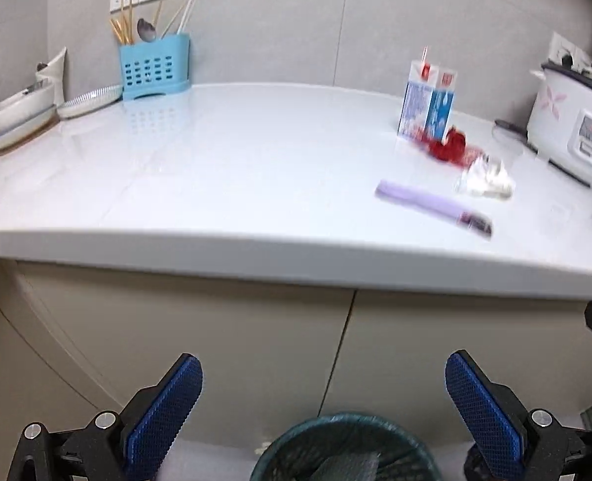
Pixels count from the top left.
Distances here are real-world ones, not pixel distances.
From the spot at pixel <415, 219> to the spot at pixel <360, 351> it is 0.163 m.
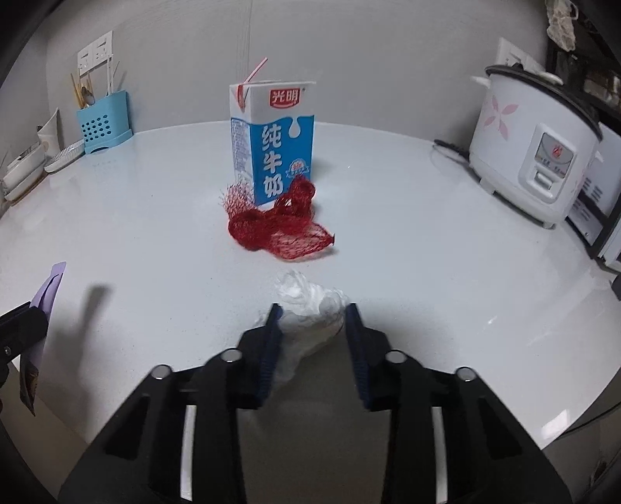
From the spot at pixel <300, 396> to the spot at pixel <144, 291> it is 0.123 m.
